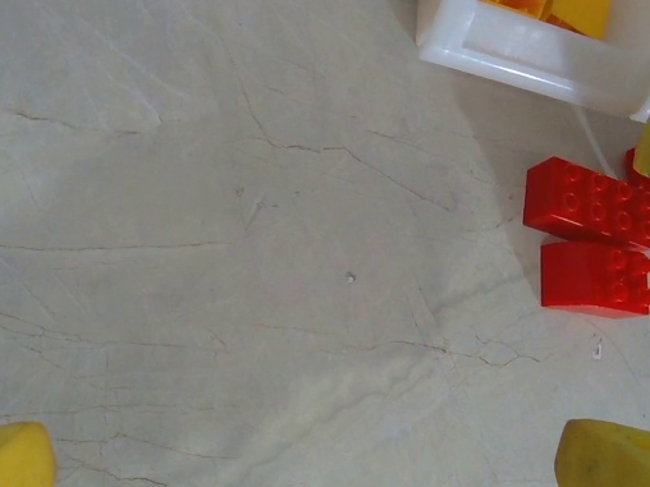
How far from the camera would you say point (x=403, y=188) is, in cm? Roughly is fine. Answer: 24 cm
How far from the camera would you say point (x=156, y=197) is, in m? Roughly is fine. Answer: 0.20 m
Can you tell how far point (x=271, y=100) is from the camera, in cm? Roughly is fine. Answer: 23 cm
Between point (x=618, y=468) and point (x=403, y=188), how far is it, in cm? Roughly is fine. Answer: 17 cm
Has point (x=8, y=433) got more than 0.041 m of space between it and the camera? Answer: yes
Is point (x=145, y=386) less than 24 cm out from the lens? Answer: yes
